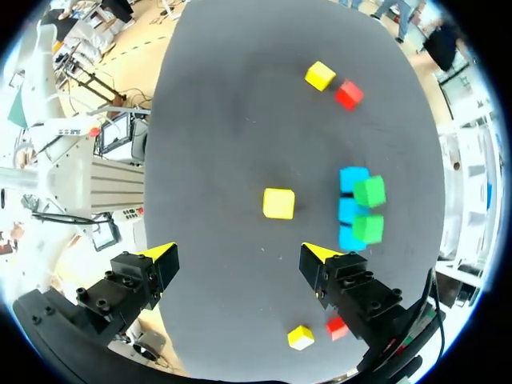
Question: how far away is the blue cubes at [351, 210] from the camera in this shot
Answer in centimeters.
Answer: That's 17.9 cm.

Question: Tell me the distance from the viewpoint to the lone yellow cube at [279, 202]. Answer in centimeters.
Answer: Roughly 17.9 cm.

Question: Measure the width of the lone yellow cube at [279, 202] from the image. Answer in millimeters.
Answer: My estimate is 35 mm.

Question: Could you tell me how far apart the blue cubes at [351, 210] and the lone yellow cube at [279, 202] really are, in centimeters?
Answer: 9.6 cm or so.

